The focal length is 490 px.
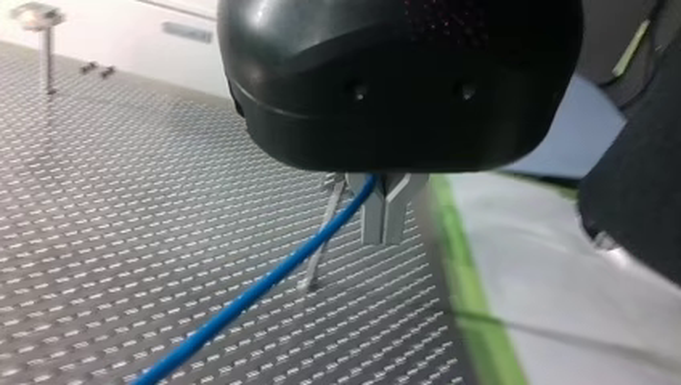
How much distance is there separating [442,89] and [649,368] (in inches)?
21.89

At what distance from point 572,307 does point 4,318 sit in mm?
556

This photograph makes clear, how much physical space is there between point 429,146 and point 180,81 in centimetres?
132.3

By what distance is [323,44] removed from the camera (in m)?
0.07

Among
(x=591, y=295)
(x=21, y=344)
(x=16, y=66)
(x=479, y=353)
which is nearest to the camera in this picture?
(x=21, y=344)

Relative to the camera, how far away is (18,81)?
67.2 centimetres

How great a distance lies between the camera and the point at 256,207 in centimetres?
55.7

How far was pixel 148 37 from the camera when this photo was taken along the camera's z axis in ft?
4.04

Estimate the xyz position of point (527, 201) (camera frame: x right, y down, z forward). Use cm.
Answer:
(30.7, -1.1, 82.6)

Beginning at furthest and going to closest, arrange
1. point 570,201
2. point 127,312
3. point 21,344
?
1. point 570,201
2. point 127,312
3. point 21,344

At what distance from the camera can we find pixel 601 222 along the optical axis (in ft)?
2.75

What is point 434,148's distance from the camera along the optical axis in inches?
3.43

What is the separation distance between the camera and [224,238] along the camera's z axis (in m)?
0.49

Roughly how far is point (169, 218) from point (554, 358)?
1.326 ft

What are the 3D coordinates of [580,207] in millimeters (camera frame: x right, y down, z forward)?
(428, 0, 893)

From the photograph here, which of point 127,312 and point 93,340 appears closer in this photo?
point 93,340

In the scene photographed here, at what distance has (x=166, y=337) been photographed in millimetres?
365

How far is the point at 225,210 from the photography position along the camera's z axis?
1.758 ft

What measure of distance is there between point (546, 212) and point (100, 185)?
2.162 ft

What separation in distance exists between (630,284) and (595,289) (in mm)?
83

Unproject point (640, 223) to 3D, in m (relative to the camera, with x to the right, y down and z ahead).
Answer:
(0.463, 0.025, 0.772)

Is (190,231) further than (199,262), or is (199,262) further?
(190,231)

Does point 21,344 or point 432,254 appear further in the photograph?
point 432,254
